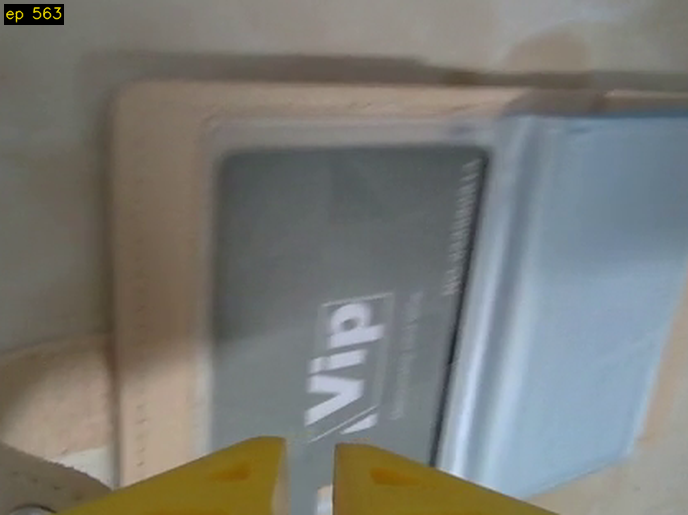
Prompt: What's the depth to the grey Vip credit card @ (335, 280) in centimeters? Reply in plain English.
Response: In camera coordinates, the grey Vip credit card @ (335, 280) has a depth of 11.7 cm.

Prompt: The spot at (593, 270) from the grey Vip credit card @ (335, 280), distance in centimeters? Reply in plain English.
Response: The Euclidean distance from the spot at (593, 270) to the grey Vip credit card @ (335, 280) measures 6.8 cm.

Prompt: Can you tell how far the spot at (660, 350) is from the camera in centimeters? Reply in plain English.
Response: The camera sees the spot at (660, 350) at a depth of 18.0 cm.

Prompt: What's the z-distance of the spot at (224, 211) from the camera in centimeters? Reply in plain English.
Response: Seen from the camera, the spot at (224, 211) lies at a depth of 10.7 cm.

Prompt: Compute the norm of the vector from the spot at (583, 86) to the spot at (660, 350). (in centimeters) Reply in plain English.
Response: Straight-line distance, the spot at (583, 86) to the spot at (660, 350): 8.0 cm.

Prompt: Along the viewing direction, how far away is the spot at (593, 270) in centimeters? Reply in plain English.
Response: The range from the camera to the spot at (593, 270) is 15.2 cm.

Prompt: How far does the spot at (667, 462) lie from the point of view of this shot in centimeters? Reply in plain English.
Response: The spot at (667, 462) is at a depth of 22.4 cm.

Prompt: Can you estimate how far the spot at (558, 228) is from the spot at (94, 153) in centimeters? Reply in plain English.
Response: The real-world distance between the spot at (94, 153) and the spot at (558, 228) is approximately 9.5 cm.

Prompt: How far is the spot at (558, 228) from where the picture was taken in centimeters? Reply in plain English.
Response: Seen from the camera, the spot at (558, 228) lies at a depth of 14.0 cm.

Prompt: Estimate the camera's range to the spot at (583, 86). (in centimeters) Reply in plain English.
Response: The spot at (583, 86) has a depth from the camera of 14.2 cm.

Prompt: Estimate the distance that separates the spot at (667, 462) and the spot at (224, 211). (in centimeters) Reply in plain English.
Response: The Euclidean distance from the spot at (667, 462) to the spot at (224, 211) measures 18.9 cm.

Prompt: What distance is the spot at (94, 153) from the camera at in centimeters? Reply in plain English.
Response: The range from the camera to the spot at (94, 153) is 9.4 cm.

